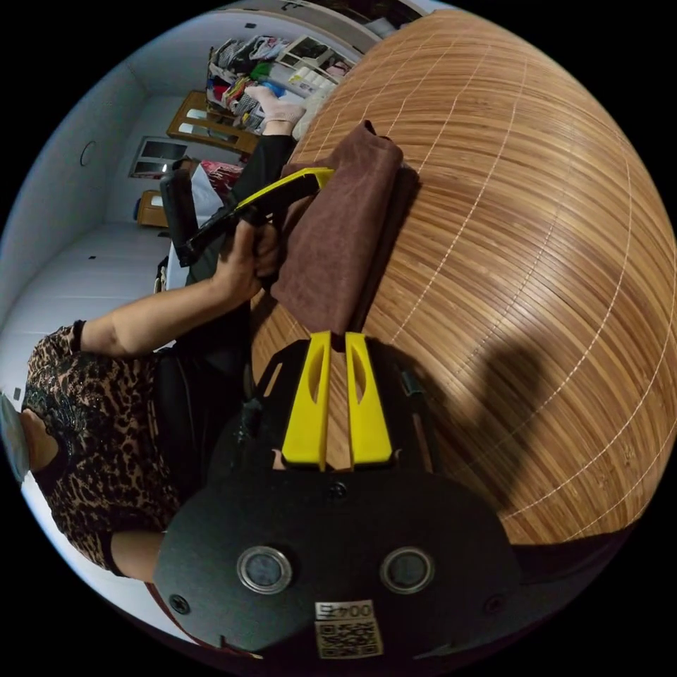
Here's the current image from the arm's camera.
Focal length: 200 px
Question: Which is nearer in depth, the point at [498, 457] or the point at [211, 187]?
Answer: The point at [498, 457]

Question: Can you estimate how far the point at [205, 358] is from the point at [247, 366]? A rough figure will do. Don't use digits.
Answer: One hundred one millimetres

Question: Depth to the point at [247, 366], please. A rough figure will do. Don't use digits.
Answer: Four hundred forty millimetres

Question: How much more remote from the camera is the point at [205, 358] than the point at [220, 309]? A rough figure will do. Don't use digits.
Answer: One hundred twenty-four millimetres

